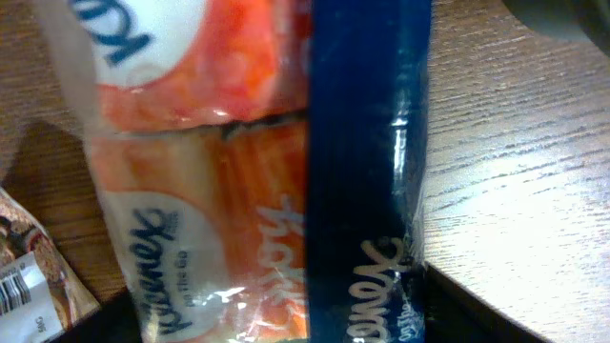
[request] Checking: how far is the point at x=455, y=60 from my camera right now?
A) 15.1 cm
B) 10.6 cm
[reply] B
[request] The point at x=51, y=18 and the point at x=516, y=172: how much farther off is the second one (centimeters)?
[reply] 2.4 cm.
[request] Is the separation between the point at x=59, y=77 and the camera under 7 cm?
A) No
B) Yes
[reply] A
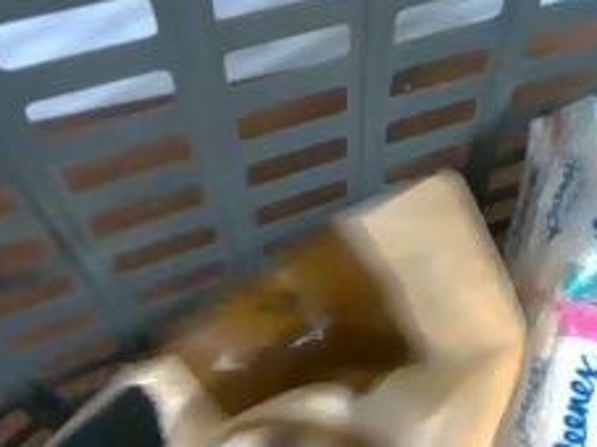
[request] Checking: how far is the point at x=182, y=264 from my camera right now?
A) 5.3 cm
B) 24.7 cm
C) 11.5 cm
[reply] B
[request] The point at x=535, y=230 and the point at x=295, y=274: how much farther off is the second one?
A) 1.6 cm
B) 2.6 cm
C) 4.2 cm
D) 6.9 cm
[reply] C
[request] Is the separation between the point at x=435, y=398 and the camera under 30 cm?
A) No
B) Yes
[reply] B
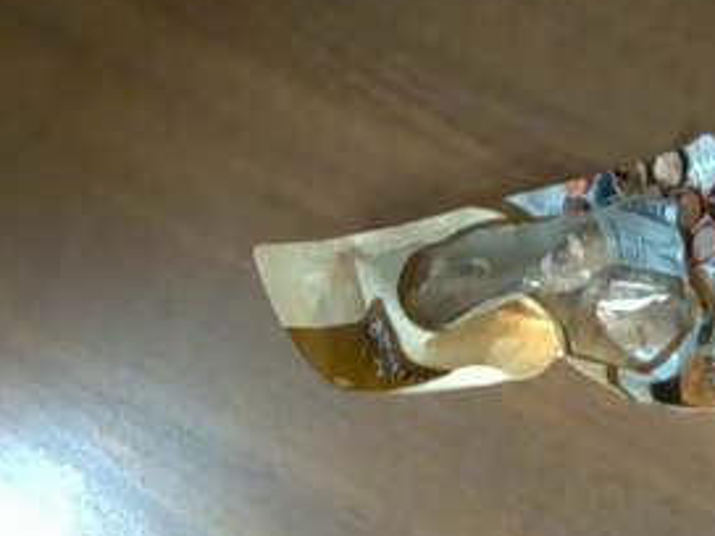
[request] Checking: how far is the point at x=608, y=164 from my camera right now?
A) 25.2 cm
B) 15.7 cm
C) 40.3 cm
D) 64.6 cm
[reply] C
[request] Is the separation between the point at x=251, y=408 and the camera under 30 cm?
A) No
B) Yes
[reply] A
